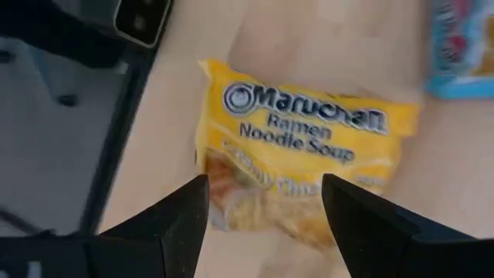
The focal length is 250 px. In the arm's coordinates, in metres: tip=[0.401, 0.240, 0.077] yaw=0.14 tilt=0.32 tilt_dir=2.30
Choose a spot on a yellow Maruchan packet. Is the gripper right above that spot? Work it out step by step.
Yellow Maruchan packet: pixel (304, 167)
Spot straight below the gripper: (275, 165)
Gap right in the picture: about 0.017 m
Gap up in the picture: about -0.001 m
Picture right, in the arm's axes = (cos(yaw), sin(yaw)) = (cos(0.14), sin(0.14)) = (0.990, 0.140)
Picture up, in the arm's axes = (-sin(yaw), cos(yaw)) = (-0.140, 0.990)
Move = gap right * picture right + gap up * picture up = 0.017 * (0.990, 0.140) + (-0.001) * (-0.140, 0.990) = (0.017, 0.001) m
Goal = tip + move = (0.401, 0.240) + (0.017, 0.001) = (0.418, 0.241) m
Length of the move = sqrt(0.017^2 + 0.001^2) = 0.017 m
Lined up (within 0.02 m)? 0.017 < 0.02, so yes
